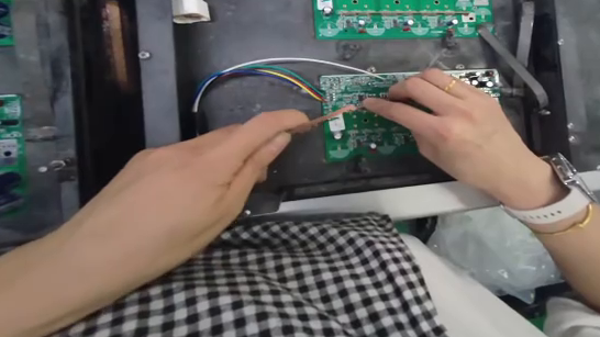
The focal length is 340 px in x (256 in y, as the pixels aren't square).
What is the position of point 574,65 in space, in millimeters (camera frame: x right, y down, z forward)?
(219, -101, 220)

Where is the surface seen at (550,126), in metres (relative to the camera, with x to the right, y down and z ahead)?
(0.213, -0.040, 0.257)

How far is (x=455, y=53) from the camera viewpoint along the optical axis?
0.259 m

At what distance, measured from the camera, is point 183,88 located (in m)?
0.288

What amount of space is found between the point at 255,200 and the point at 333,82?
128 millimetres

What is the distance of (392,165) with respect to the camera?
0.296 metres

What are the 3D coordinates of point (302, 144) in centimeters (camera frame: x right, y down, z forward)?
(0.2, -2.6, 29.7)

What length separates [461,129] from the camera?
19.9cm

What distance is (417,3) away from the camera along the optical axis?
0.249 meters

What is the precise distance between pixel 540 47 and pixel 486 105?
0.117m

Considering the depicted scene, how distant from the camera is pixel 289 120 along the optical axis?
0.684ft

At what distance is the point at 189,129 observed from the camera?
0.293 metres

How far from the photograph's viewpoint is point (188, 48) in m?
0.277

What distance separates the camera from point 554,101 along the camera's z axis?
0.802 ft
